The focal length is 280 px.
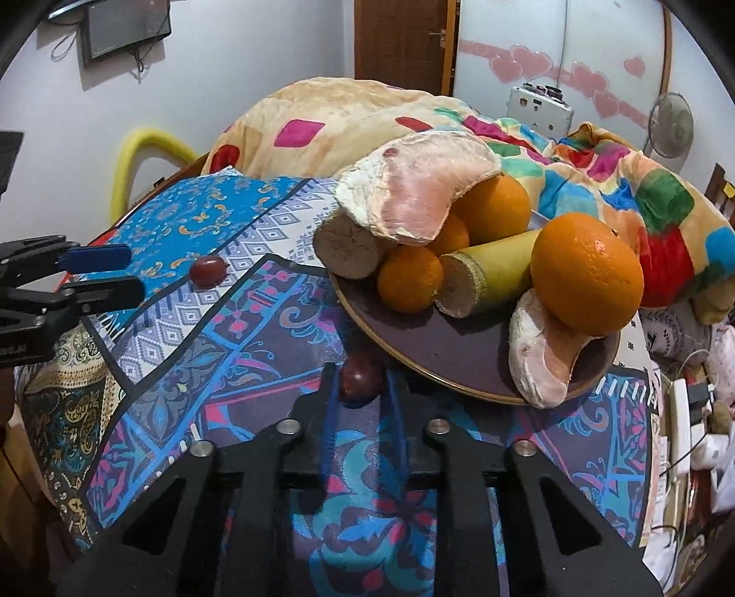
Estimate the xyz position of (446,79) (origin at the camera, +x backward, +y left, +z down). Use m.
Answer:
(-1.342, -0.562, -1.455)

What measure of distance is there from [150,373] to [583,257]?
21.3cm

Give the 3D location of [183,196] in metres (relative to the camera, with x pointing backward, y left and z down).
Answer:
(-0.266, 0.204, -0.125)

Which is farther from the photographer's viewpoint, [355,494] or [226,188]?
[226,188]

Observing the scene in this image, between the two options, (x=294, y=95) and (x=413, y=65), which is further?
(x=413, y=65)

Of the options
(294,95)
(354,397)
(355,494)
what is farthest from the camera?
(294,95)

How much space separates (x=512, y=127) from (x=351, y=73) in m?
2.144

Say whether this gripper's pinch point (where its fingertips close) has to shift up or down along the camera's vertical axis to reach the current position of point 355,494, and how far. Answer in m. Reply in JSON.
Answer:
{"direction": "down", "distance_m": 0.036}

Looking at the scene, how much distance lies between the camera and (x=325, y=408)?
0.089 meters

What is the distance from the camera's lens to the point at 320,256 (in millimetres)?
139

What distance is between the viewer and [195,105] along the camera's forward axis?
95.0 centimetres

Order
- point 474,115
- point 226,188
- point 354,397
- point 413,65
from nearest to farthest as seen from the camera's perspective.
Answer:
point 354,397, point 226,188, point 474,115, point 413,65

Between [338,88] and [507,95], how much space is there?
1.438 metres

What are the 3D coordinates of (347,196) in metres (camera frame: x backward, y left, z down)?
(-0.114, 0.005, -0.046)

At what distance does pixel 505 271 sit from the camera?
12.7 cm

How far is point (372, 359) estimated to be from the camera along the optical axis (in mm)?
124

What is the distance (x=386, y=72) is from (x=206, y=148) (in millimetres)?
1776

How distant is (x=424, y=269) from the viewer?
124mm

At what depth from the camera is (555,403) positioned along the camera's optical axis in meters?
0.084

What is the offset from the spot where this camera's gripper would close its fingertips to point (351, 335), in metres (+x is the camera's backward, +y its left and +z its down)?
(-0.012, 0.005, -0.021)

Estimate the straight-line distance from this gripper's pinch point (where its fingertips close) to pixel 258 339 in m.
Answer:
0.058

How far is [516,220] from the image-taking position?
0.152 metres

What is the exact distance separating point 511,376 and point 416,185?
0.093 meters

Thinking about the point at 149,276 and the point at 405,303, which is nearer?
the point at 405,303

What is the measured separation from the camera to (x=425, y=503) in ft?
0.290

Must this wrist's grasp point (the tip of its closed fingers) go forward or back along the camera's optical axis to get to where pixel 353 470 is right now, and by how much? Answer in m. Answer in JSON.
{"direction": "back", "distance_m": 0.031}

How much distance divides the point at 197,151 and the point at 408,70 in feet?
6.176
